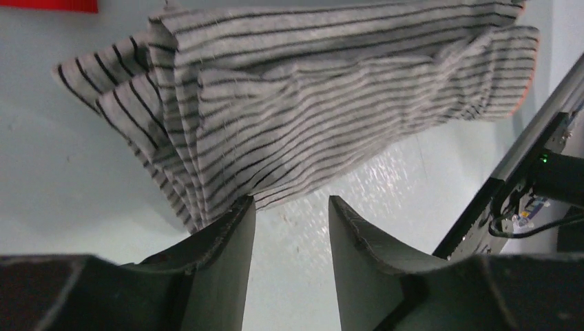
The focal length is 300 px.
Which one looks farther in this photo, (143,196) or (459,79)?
(459,79)

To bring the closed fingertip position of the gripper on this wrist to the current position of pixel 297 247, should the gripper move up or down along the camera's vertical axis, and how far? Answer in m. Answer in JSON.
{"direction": "down", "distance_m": 0.036}

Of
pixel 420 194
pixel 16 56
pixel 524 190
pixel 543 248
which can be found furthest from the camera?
pixel 543 248

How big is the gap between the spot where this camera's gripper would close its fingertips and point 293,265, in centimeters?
7.3

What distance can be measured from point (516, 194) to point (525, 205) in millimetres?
48

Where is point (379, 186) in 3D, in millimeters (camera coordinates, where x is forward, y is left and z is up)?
(235, -67, -16)

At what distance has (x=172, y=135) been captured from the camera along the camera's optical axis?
113 mm

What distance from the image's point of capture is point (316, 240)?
210mm

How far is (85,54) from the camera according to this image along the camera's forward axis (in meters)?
0.110

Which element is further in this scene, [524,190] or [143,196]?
[524,190]

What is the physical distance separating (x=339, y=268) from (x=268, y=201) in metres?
0.053

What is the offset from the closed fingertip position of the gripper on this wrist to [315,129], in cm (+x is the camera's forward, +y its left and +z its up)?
(-0.3, -1.2, 3.7)

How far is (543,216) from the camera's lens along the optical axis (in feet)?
1.591

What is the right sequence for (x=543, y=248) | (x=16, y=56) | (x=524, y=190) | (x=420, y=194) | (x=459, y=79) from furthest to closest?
1. (x=543, y=248)
2. (x=524, y=190)
3. (x=420, y=194)
4. (x=459, y=79)
5. (x=16, y=56)

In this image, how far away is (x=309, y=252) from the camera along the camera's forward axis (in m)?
0.208

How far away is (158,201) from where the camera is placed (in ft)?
0.459

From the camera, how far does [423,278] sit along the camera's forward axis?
0.044 metres

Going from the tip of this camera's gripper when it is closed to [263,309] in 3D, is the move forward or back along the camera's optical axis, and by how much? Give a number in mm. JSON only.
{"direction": "forward", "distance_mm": 48}

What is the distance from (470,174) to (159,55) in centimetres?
32.9

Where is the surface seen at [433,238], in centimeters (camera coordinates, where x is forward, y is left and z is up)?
(31.3, -14.8, -7.7)

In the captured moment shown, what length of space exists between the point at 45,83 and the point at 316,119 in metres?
0.107

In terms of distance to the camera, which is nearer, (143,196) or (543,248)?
(143,196)

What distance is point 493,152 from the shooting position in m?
0.343

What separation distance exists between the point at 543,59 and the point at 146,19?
0.441 m

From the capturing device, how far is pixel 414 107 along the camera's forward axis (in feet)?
0.574

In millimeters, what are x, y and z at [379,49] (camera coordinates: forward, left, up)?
(149, -43, 58)
